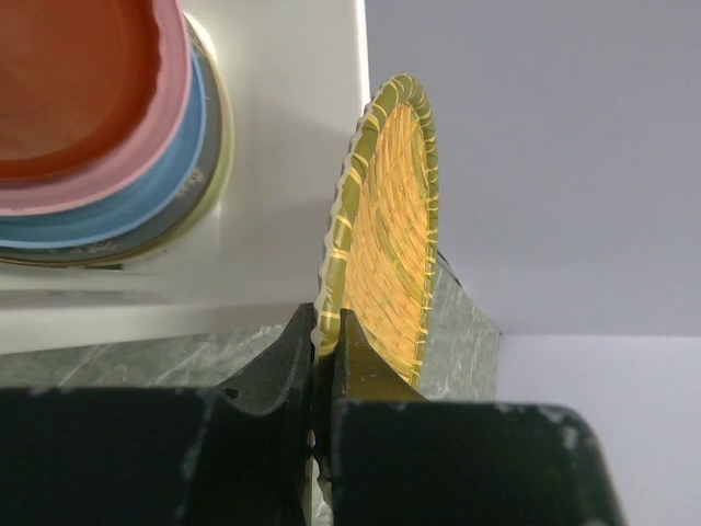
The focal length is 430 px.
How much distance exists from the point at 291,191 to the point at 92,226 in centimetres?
14.2

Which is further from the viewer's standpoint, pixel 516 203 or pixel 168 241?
pixel 516 203

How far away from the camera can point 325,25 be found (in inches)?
12.31

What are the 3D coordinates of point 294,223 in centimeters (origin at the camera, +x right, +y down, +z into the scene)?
(-4.1, -3.2, 32.4)

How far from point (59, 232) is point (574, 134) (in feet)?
1.526

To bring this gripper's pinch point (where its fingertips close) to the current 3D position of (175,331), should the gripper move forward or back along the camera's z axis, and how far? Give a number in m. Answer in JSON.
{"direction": "forward", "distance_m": 0.023}

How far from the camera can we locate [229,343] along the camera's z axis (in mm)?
391

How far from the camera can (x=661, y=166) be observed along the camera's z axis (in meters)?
0.459

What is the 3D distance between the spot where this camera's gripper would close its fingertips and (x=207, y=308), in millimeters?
66

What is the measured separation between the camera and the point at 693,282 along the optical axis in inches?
25.62

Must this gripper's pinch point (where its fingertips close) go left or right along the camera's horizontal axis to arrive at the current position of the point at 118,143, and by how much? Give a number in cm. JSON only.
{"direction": "left", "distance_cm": 11.8}

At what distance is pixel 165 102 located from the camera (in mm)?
246

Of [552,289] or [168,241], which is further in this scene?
[552,289]

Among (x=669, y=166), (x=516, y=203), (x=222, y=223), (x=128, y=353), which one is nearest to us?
(x=128, y=353)

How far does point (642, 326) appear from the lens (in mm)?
821

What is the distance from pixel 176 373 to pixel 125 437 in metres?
0.347

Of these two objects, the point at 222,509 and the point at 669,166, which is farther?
the point at 669,166

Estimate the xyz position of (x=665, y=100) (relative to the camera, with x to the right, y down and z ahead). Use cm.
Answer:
(28.9, -15.1, 38.7)

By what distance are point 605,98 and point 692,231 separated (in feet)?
0.896

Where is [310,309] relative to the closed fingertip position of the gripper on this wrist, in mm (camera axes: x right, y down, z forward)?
(-6, -4, -16)

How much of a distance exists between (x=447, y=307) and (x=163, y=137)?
2.048 ft

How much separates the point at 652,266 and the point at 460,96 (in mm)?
434

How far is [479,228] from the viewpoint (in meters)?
0.664

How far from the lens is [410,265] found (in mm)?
234

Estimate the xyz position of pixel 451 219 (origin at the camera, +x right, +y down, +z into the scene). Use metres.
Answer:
(0.158, -0.071, 0.659)

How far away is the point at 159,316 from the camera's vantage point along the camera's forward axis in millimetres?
167

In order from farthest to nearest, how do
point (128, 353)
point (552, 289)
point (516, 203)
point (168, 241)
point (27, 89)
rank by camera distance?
point (552, 289) → point (516, 203) → point (128, 353) → point (168, 241) → point (27, 89)
